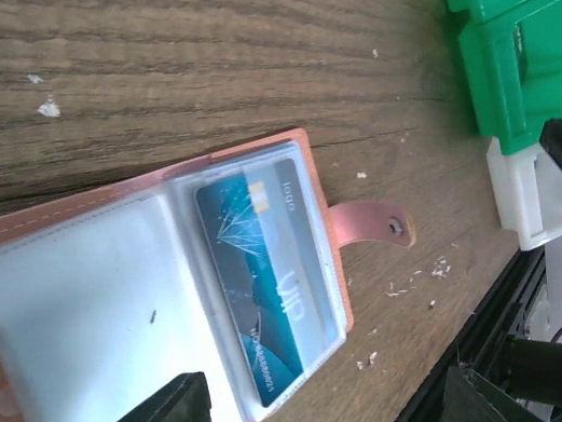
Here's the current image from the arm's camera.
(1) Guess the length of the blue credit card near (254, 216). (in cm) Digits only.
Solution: 8.5
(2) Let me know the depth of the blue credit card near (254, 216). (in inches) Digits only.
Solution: 6.2
